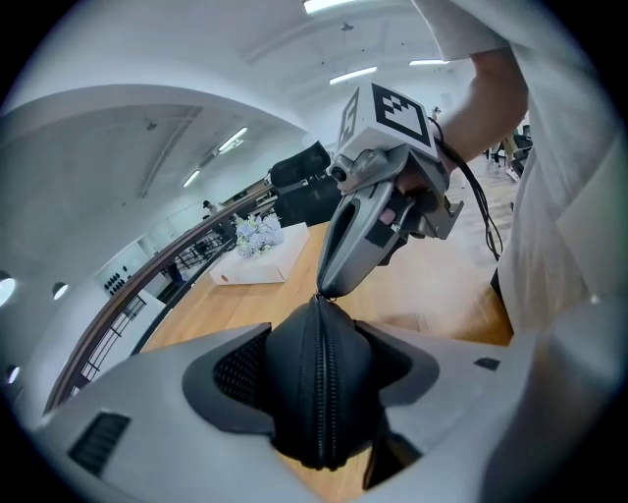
1. Estimate the distance between the camera and the zipper. Answer skip if you can't see it.
The depth is 5.0 cm.
2. Not the pixel distance, the real one: how far is pixel column 411, row 137 from pixel column 434, row 262?
approx 24.9 cm
